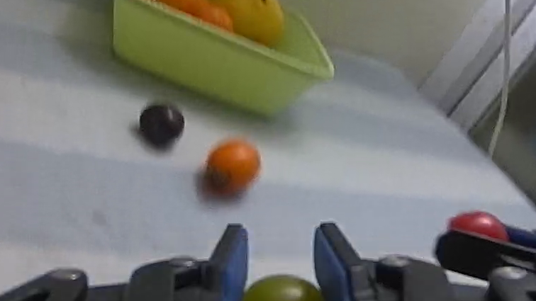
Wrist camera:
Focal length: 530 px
- With only the camera's flash as light, would the orange tomato at pixel <235, 160> receive more flash light than the big yellow fruit at pixel <254, 10>?
Options: no | yes
- yes
- With only the camera's flash lighting them and equally reflective surfaces, which should I tell someone will look brighter, the big yellow fruit at pixel <254, 10> or the orange tomato at pixel <235, 160>?
Options: the orange tomato | the big yellow fruit
- the orange tomato
